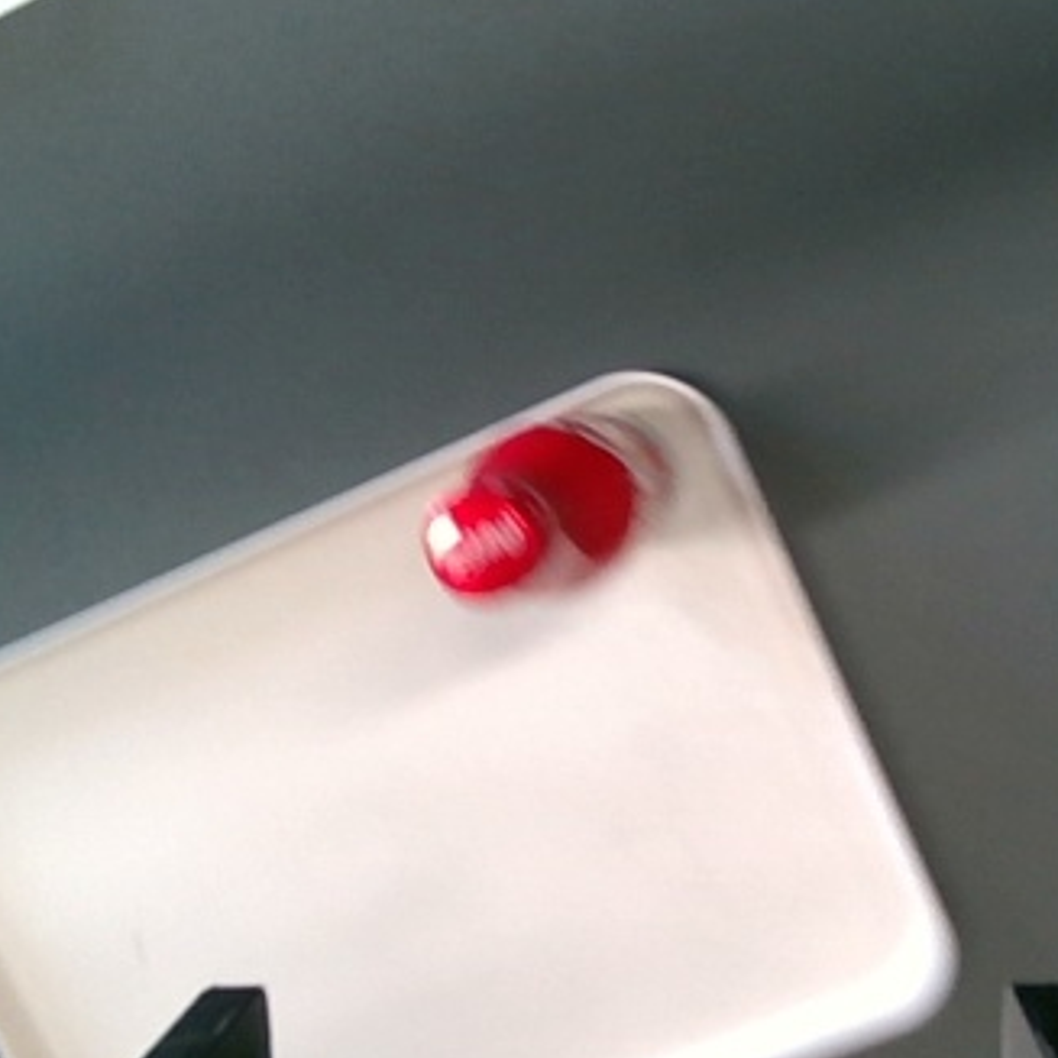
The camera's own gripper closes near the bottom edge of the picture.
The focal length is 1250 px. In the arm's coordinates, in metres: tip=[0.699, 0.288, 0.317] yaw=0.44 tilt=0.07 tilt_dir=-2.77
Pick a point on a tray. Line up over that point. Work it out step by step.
Tray: at (464, 871)
Spot straight below the gripper: (738, 616)
Error right in the image: about -0.110 m
Error up in the image: about -0.102 m
Image right, in the arm's axes = (cos(yaw), sin(yaw)) = (cos(0.44), sin(0.44)) = (0.905, 0.426)
Image up, in the arm's axes = (-sin(yaw), cos(yaw)) = (-0.426, 0.905)
Move = error right * image right + error up * image up = -0.110 * (0.905, 0.426) + (-0.102) * (-0.426, 0.905) = (-0.056, -0.139) m
New position = tip + move = (0.699, 0.288) + (-0.056, -0.139) = (0.643, 0.149) m
Length of the move = sqrt((-0.056)^2 + (-0.139)^2) = 0.150 m
Lined up before moving (within 0.02 m)? 0.150 >= 0.02, so no
